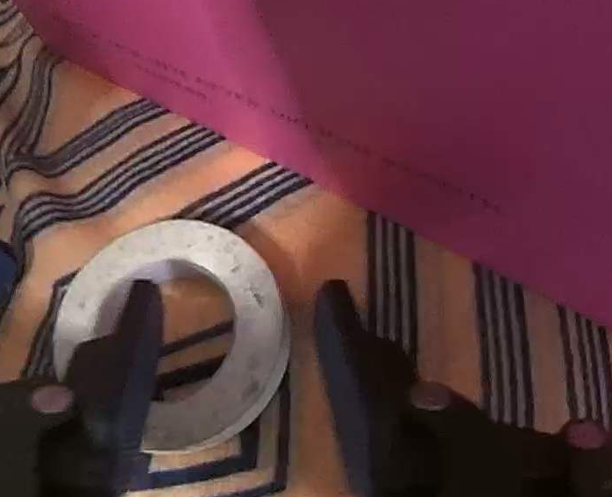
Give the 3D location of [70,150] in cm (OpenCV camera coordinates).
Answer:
(-7.9, -3.2, 16.7)

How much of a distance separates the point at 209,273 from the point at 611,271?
0.092 metres

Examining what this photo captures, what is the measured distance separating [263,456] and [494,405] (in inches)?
2.08

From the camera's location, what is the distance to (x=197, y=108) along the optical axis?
15.1 cm

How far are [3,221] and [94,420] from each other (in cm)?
10.9

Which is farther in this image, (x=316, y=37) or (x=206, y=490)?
(x=206, y=490)

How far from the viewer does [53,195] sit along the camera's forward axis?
15.4 centimetres

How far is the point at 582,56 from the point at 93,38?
0.144 meters

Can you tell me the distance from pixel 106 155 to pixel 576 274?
14.0 cm

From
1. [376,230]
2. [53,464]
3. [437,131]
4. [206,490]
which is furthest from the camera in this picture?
[376,230]

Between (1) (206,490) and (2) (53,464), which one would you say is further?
(1) (206,490)

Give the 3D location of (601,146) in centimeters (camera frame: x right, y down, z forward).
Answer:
(4.3, -1.3, 6.9)

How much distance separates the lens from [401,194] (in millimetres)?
122

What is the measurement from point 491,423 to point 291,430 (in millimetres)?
54

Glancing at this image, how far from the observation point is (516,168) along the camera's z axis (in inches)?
3.43

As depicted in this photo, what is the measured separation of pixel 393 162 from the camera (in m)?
0.112

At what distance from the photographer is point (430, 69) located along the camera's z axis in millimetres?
78

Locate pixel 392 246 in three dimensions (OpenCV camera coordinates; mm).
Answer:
(22, 0, 136)

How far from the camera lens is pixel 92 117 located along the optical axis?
0.172 metres

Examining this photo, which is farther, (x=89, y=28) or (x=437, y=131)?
(x=89, y=28)

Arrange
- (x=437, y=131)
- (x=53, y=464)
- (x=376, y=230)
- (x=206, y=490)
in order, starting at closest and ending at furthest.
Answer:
(x=53, y=464), (x=437, y=131), (x=206, y=490), (x=376, y=230)

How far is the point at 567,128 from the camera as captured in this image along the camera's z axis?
0.232ft

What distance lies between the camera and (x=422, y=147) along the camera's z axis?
10.0 cm
